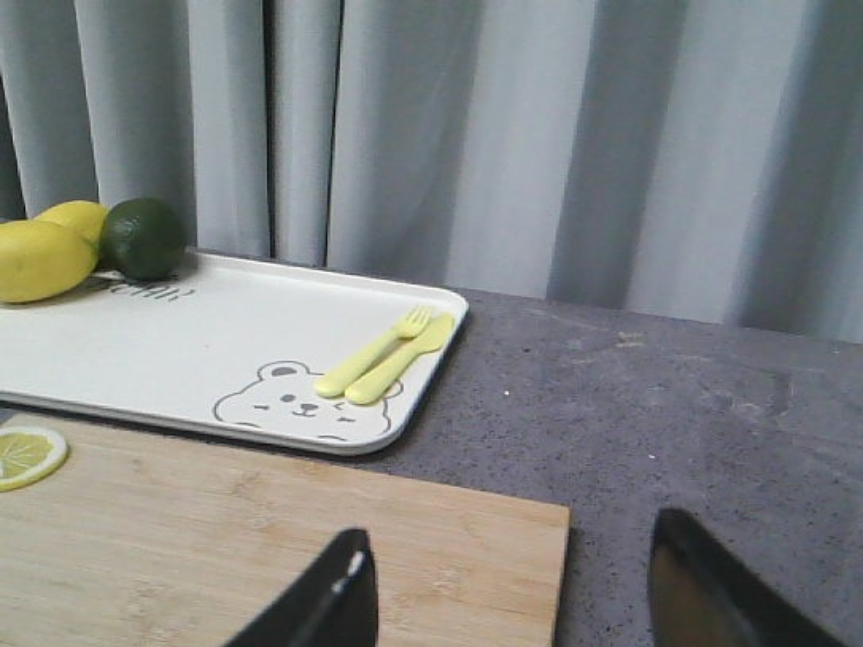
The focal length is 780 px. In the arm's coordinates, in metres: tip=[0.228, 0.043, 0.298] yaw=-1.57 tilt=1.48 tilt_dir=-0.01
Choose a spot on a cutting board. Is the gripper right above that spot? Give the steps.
Cutting board: pixel (143, 552)
Going straight down, the gripper lands: below the image
Error right in the image ~ -0.164 m
Error up in the image ~ 0.202 m
Image right, in the arm's axes = (cos(yaw), sin(yaw)) = (cos(-1.57), sin(-1.57)) = (0.001, -1.000)
Image up, in the arm's axes = (-sin(yaw), cos(yaw)) = (1.000, 0.001)
Move = error right * image right + error up * image up = -0.164 * (0.001, -1.000) + 0.202 * (1.000, 0.001) = (0.202, 0.164) m
Goal = tip + move = (0.228, 0.043) + (0.202, 0.164) = (0.430, 0.207) m
Length of the move = sqrt(0.202**2 + 0.164**2) = 0.260 m
Lined up (within 0.02 m)? 0.260 >= 0.02, so no
